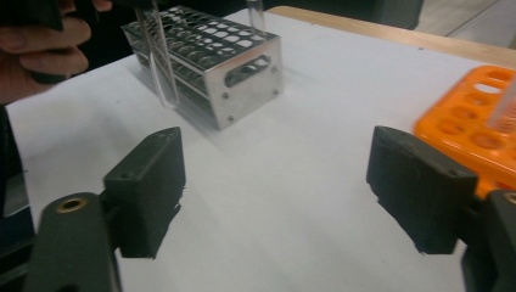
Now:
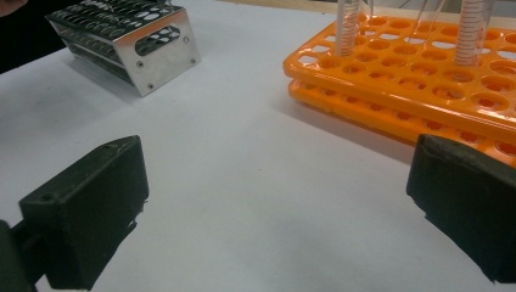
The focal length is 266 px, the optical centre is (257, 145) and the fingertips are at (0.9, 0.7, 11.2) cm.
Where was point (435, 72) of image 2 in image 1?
out of view
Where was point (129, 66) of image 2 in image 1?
[215, 98]
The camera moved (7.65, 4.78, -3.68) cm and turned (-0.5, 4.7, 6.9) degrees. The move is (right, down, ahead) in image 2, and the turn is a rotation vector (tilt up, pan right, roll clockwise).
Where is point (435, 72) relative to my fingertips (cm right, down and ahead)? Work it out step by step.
Match in image 1: out of view, so can't triangulate
Depth by eye ≈ 19.8 cm
Right of the camera ≈ 13.4 cm
Down from the camera ≈ -5.5 cm
Offset = (right, down, depth) - fingertips = (13.4, -5.5, 19.8) - (0.9, 0.7, 11.2) = (12.5, -6.2, 8.6) cm
Is that point where the fingertips would close? no
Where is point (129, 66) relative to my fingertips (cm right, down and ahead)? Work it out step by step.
Match in image 1: (215, 98)
Lens distortion: small
Corrected for the turn = (215, 98) rotated by (0.5, -4.7, -6.9) degrees = (187, 102)
Disparity in x = 187 - 129 = 58 px
Pixels from centre = 187 - 257 = -70 px
Depth = (focal length * move right - pixels from centre * move ahead) / disparity = (266 * 7.65 - (-70) * (-3.68)) / 58 = (2034.9 - 257.6) / 58 = 1777.3 / 58 = 30.6 cm
Right of the camera ≈ -14.8 cm
Down from the camera ≈ -9.2 cm
Offset = (right, down, depth) - fingertips = (-14.8, -9.2, 30.6) - (0.9, 0.7, 11.2) = (-15.7, -9.9, 19.4) cm
Is that point where the fingertips would close? no
